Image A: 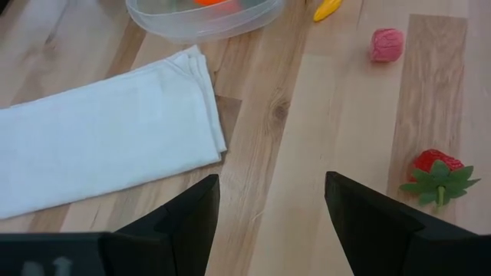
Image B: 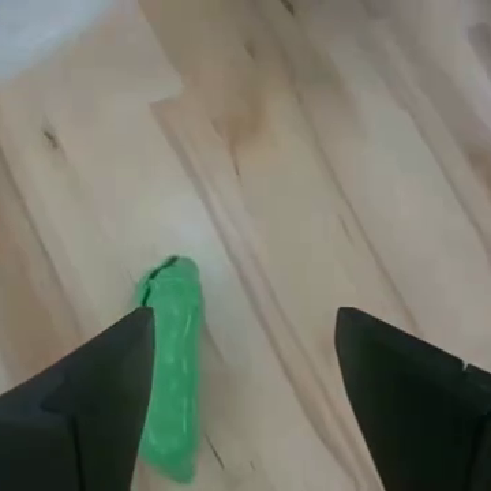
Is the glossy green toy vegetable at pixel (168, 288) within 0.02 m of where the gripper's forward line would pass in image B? No.
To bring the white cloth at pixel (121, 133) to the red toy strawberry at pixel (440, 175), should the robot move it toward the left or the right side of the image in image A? Right.
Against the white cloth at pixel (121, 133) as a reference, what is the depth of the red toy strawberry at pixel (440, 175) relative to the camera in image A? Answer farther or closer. Closer.
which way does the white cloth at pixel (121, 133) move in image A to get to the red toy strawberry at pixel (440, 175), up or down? Down.
